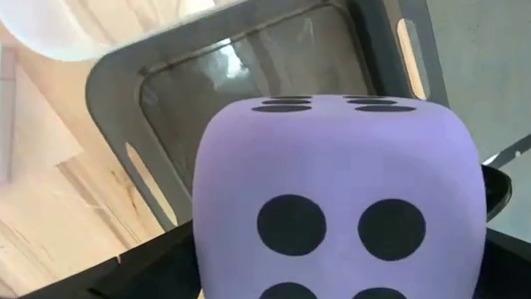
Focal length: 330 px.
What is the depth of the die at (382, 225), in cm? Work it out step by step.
True size ≈ 7.6 cm
Edge pixels: (193, 225), (485, 225)
Size in the image = 485 - 193 = 292 px
Distance from the camera = focal length * true size / size in the image = 330 * 7.6 / 292 = 8.6 cm
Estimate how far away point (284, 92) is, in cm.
26.4
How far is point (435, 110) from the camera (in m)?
0.087
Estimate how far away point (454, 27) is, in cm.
124.8
